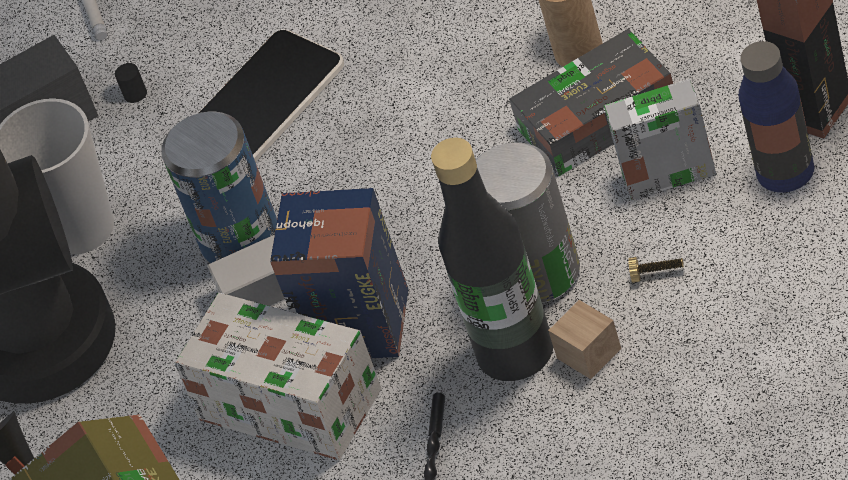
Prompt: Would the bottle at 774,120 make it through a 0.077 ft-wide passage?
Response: No

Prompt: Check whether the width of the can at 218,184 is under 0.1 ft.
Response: No

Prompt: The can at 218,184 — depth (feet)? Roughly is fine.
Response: It's 9 ft away.

